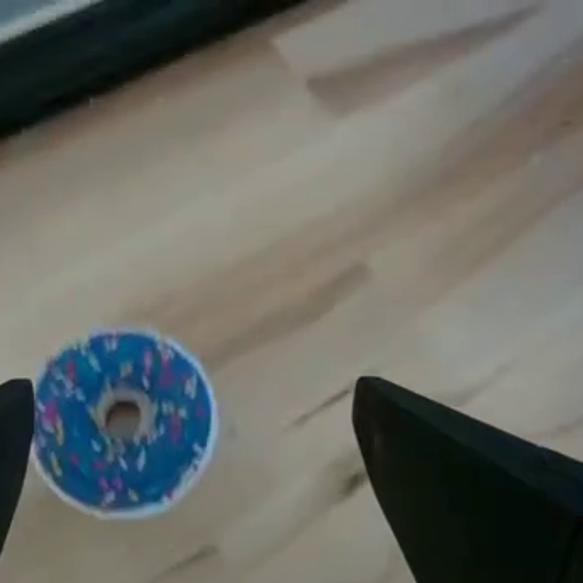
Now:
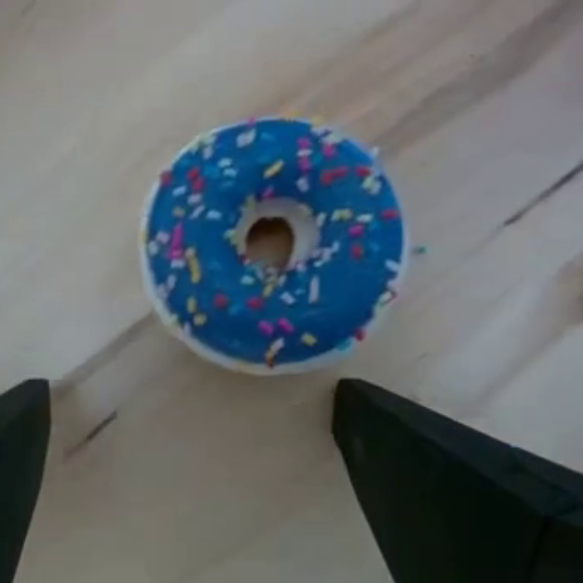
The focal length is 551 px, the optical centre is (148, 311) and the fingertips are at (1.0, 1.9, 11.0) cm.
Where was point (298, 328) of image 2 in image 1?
[125, 486]
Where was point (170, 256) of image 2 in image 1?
[44, 423]
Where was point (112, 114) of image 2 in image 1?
[26, 307]
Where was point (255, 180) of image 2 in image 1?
[112, 375]
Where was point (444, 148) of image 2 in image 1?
[256, 364]
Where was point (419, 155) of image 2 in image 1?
[234, 368]
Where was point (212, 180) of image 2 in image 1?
[83, 372]
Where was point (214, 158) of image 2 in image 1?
[86, 356]
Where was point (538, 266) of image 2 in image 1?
[315, 458]
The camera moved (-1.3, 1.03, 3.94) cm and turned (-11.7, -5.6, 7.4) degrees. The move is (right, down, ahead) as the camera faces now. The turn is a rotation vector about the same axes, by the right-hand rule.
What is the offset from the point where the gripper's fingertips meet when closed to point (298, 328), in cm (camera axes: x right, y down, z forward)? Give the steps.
Match in image 1: (125, 486)
Lens distortion: small
Without the rotation = (125, 486) rotated by (11.7, 5.6, -7.4) degrees = (194, 367)
Disparity in x = 194 - 298 = -104 px
Pixels from centre = 194 - 148 = 46 px
Depth = (focal length · move right - pixels from centre · move ahead) / disparity = (551 · (-1.3) - 46 · 3.94) / (-104) = (-716.3 - 181.24) / (-104) = -897.54 / (-104) = 8.6 cm
Right of the camera = (x - centre x) · depth / focal length = (298 - 148) · 8.6 / 551 = 2.3 cm
Down from the camera = (y - centre y) · depth / focal length = (328 - 311) · 8.6 / 551 = 0.3 cm
From the fingertips = (right, down, depth) - fingertips = (2.3, 0.3, 8.6) - (1.0, 1.9, 11.0) = (1.3, -1.6, -2.4) cm
Between the fingers? no
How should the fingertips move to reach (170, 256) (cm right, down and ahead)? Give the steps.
Match in image 1: (44, 423)
Lens distortion: small
Without the rotation = (44, 423) rotated by (11.7, 5.6, -7.4) degrees = (108, 317)
Disparity in x = 108 - 170 = -62 px
Pixels from centre = 108 - 148 = -40 px
Depth = (focal length · move right - pixels from centre · move ahead) / disparity = (551 · (-1.3) - (-40) · 3.94) / (-62) = (-716.3 - (-157.6)) / (-62) = -558.7 / (-62) = 9.0 cm
Right of the camera = (x - centre x) · depth / focal length = (170 - 148) · 9.0 / 551 = 0.4 cm
Down from the camera = (y - centre y) · depth / focal length = (256 - 311) · 9.0 / 551 = -0.9 cm
From the fingertips = (right, down, depth) - fingertips = (0.4, -0.9, 9.0) - (1.0, 1.9, 11.0) = (-0.6, -2.8, -2.0) cm
Between the fingers? no
